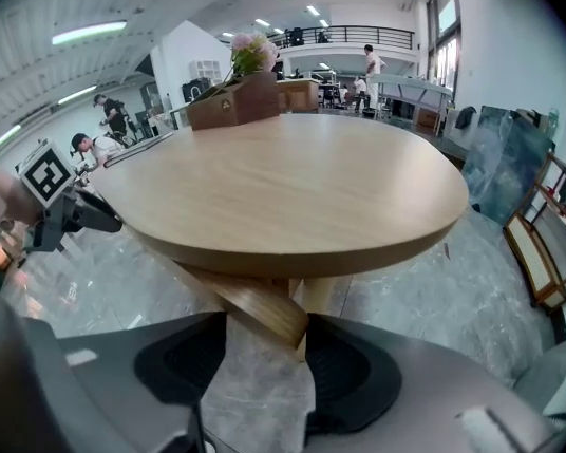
Estimate how far from the lens point 270,181 is. Tell me briefly. -> Roughly 8.2 cm.
What depth does the camera see point 202,172 at? Tell me briefly. -> I'd estimate 9.7 cm.
Who's closer to the camera, point 222,371 or point 175,214? Tell me briefly. -> I'd say point 175,214.
what is distance of point 173,104 to the camera
Tell me briefly. -> Estimated at 259.6 cm.
Estimate depth: point 237,182. Tell me briefly. -> 10.1 cm from the camera.
Not the pixel distance, the real one: how far is point 222,371 from point 202,172? Tell me briefly. -> The distance is about 47.5 cm.
